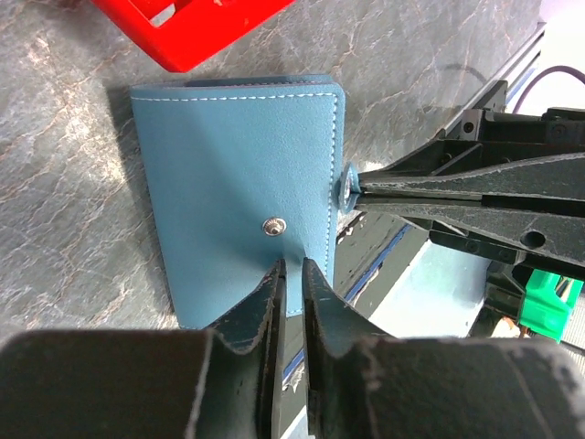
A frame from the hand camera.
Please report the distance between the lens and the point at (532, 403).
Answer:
3.0 centimetres
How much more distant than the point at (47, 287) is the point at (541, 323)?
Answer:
61.0 centimetres
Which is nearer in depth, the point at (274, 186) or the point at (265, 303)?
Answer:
the point at (265, 303)
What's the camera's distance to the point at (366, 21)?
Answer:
21.6 centimetres
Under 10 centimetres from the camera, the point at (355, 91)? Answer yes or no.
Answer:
no
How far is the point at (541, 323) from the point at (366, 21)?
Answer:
77.0 centimetres
